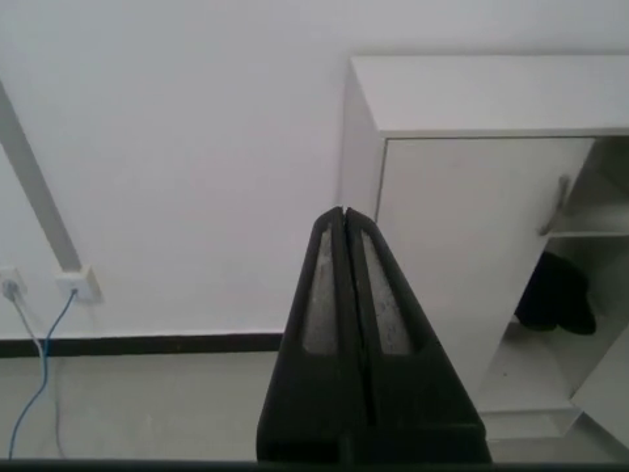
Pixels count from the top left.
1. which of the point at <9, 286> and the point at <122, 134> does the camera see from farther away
point at <9, 286>
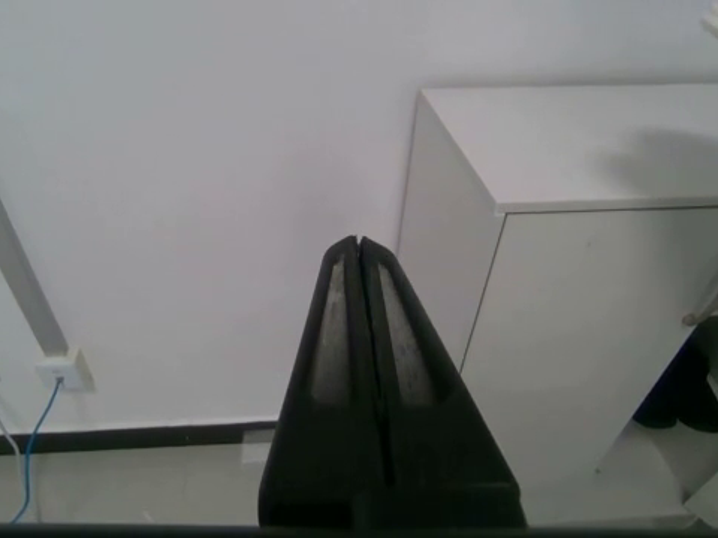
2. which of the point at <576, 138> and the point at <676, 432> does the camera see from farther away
point at <676, 432>
